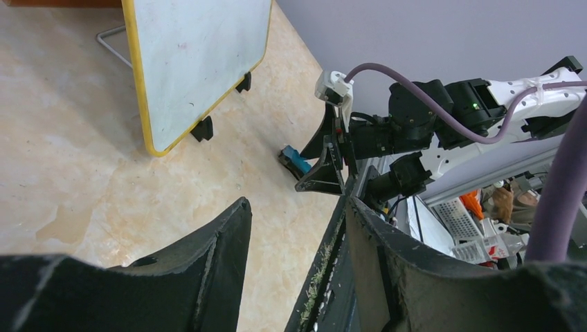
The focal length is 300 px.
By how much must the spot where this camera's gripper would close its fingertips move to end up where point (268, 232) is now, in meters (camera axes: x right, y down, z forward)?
(-0.042, 0.075, 0.275)

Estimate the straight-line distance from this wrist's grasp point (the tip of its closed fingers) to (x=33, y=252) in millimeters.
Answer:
217

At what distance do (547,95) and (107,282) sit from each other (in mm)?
568

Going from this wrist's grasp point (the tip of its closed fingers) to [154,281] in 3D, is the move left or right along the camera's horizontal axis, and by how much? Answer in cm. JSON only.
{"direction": "left", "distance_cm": 2.4}

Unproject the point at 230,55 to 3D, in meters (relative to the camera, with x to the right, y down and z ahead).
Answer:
(-0.093, -0.152, 0.412)

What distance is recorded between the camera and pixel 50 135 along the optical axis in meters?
0.266

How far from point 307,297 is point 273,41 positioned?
0.582 metres

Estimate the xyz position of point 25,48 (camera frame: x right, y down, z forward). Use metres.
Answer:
(-0.260, -0.112, 0.283)

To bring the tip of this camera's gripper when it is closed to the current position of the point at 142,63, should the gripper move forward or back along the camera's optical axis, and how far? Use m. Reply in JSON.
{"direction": "forward", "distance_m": 0.095}

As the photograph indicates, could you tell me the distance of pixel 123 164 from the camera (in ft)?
1.005

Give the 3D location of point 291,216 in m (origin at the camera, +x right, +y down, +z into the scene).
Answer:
(-0.012, 0.080, 0.479)

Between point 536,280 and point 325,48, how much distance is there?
3.186ft

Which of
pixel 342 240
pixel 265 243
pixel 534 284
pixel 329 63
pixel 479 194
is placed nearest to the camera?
pixel 534 284

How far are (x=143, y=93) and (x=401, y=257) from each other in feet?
0.844

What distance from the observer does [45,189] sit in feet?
0.804

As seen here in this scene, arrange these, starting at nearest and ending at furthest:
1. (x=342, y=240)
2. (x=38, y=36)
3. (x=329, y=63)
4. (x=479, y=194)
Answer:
(x=38, y=36) < (x=342, y=240) < (x=329, y=63) < (x=479, y=194)

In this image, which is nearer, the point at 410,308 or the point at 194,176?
the point at 410,308

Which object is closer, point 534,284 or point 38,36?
point 534,284

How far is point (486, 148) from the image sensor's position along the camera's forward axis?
57.2 cm

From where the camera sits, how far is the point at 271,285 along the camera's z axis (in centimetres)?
38.4

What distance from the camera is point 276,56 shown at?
0.703 meters

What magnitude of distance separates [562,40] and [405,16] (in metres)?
0.379

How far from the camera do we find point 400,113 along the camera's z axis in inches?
14.31

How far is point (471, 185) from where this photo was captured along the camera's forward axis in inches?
35.87

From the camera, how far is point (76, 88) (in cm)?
30.3

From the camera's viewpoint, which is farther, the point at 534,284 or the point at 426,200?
the point at 426,200

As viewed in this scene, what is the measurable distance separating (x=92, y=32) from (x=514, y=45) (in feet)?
3.014
